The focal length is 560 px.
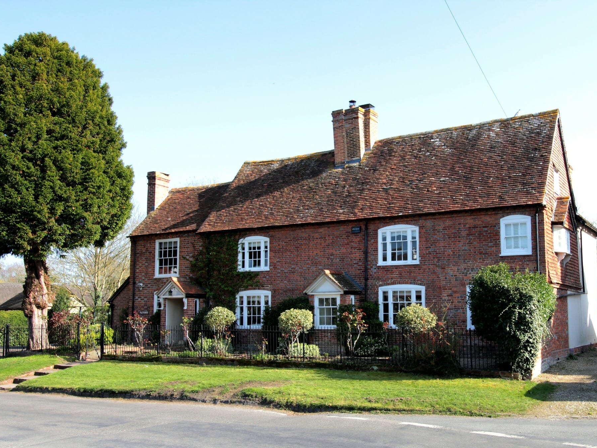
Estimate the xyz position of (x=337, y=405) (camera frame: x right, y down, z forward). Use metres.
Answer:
(0.91, 4.25, 13.03)

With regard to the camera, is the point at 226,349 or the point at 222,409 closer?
the point at 222,409

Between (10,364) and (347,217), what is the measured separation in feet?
48.8

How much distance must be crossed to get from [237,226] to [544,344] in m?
14.0

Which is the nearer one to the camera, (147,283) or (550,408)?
(550,408)

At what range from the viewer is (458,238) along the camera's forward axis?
20650mm

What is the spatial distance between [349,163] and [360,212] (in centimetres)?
410

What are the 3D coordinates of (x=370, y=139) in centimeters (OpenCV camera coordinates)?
(342, -400, 2622)

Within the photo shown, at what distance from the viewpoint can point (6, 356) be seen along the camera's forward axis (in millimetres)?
25549

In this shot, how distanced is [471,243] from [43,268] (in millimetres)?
19454

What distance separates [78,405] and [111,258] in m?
29.3

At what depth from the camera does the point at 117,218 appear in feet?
89.2

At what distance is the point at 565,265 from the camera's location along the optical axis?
2174 centimetres

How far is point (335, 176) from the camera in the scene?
25.8 metres

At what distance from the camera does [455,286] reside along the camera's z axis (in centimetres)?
2049

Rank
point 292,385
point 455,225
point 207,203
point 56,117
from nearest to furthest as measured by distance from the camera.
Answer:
point 292,385
point 455,225
point 56,117
point 207,203

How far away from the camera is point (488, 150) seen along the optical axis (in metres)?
22.6

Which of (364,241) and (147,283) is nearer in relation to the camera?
(364,241)

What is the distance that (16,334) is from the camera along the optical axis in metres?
29.3

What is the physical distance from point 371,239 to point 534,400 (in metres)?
10.3

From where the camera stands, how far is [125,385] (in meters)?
16.8

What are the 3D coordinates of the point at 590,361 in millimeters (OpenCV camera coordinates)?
(10480, 4926, 19899)

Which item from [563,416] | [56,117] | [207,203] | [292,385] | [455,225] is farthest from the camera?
[207,203]
